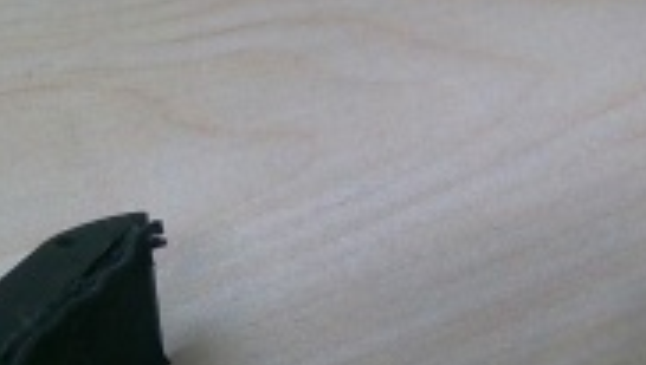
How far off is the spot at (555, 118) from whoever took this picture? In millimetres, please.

roughly 120 millimeters

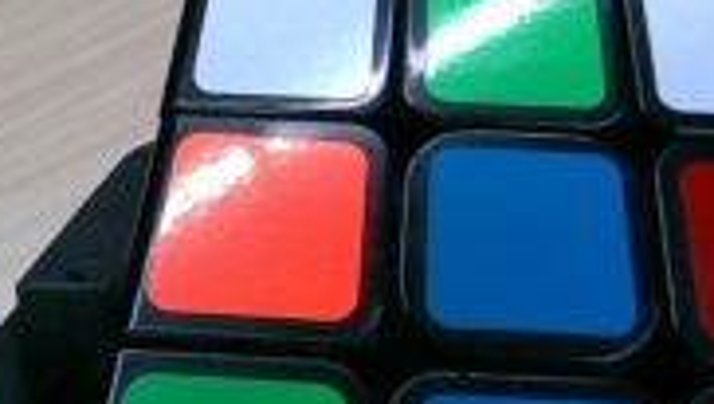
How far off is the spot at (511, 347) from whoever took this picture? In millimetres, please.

roughly 70 millimeters

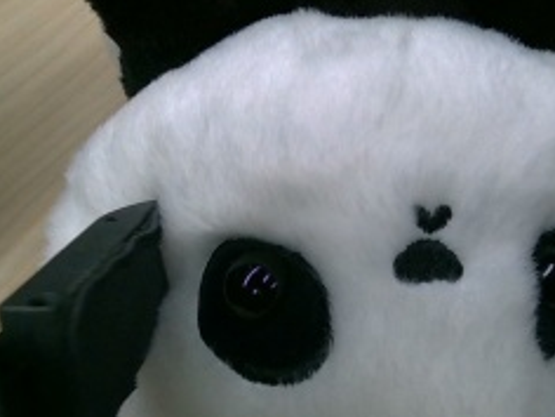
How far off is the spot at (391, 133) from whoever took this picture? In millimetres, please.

roughly 79 millimeters

